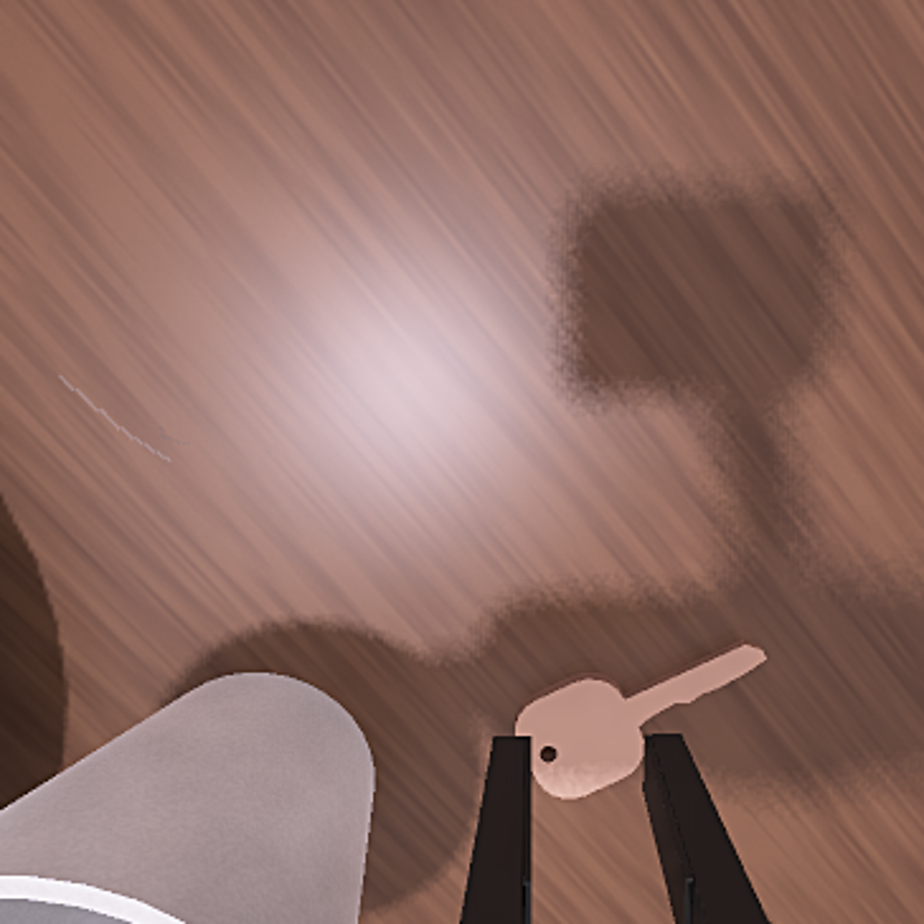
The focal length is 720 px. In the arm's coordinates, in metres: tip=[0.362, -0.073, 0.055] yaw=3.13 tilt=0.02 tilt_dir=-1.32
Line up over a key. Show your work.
Key: at (613, 719)
Going straight down, the gripper lands at: (577, 687)
Gap right in the image: about 0.008 m
Gap up in the image: about -0.008 m
Image right, in the arm's axes = (cos(yaw), sin(yaw)) = (cos(3.13), sin(3.13)) = (-1.000, 0.012)
Image up, in the arm's axes = (-sin(yaw), cos(yaw)) = (-0.012, -1.000)
Move = gap right * image right + gap up * image up = 0.008 * (-1.000, 0.012) + (-0.008) * (-0.012, -1.000) = (-0.008, 0.008) m
Goal = tip + move = (0.362, -0.073) + (-0.008, 0.008) = (0.354, -0.065) m
Distance to move = sqrt((-0.008)^2 + 0.008^2) = 0.011 m
Lined up before the move (within 0.02 m)? 0.011 < 0.02, so yes
